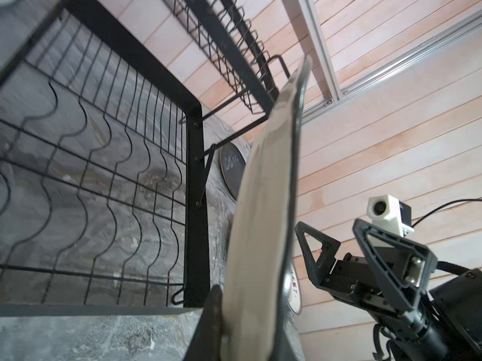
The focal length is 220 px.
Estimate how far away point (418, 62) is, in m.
0.744
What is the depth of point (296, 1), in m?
0.560
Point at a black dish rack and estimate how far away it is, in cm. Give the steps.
Pixel: (67, 167)
Opposite edges: (100, 4), (104, 314)
Size in the image = √((104 − 100)² + (314 − 4)²) = 310 px
Actual size ≈ 42.7 cm
Depth = focal length × actual size / size in the image = 220 × 42.7 / 310 = 30.3 cm
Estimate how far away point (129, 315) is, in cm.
27.8
